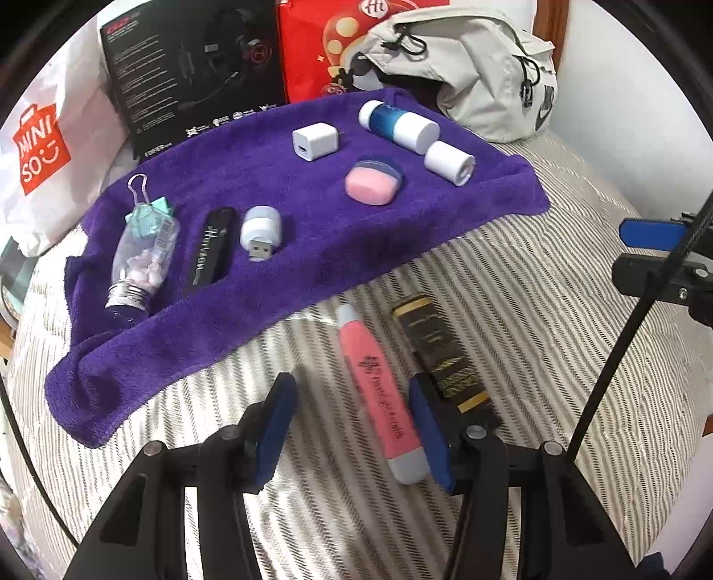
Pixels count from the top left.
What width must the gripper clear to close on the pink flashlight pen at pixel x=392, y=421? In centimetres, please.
1.6 centimetres
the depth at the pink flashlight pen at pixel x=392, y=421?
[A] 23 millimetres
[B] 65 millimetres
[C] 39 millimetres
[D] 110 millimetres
[D] 110 millimetres
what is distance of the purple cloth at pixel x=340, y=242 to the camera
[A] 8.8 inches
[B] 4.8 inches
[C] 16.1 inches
[B] 4.8 inches
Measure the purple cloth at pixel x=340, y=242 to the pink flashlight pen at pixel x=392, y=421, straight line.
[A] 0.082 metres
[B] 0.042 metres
[A] 0.082 metres
